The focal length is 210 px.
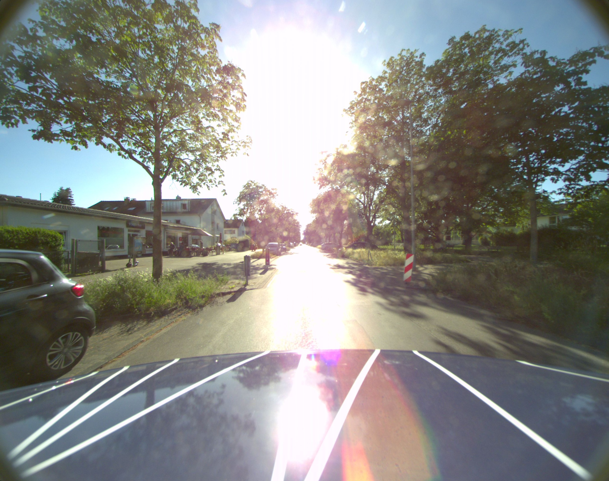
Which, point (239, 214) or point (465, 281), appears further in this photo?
point (239, 214)

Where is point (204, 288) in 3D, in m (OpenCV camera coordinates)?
(-3.18, 1.46, 6.76)

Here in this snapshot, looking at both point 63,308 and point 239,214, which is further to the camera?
point 239,214

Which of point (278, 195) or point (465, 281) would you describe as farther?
point (278, 195)

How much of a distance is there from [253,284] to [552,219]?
7925 cm

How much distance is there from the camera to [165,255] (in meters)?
22.5

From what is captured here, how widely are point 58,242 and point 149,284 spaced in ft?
20.8

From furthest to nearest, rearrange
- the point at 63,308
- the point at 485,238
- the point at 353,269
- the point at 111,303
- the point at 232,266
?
the point at 485,238 > the point at 232,266 > the point at 353,269 > the point at 111,303 > the point at 63,308

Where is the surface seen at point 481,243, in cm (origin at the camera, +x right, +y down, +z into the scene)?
(3727, 12, 4543)

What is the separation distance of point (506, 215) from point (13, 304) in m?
29.5

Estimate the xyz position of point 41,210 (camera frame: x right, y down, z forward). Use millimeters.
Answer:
(-14543, -1770, 11774)

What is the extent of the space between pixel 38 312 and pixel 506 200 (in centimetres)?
2848

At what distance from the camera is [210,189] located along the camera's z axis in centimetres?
922

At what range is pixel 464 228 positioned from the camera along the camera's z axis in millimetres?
19551

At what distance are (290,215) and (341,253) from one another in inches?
1034

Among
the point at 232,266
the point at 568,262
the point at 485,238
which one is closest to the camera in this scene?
the point at 568,262

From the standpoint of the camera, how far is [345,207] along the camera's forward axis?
1220 inches

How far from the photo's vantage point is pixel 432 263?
42.0 ft

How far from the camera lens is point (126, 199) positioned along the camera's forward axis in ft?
130

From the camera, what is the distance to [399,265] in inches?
511

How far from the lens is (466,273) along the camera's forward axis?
22.6 feet

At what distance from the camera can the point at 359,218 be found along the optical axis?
100ft

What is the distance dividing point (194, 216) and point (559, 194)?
40.1 meters
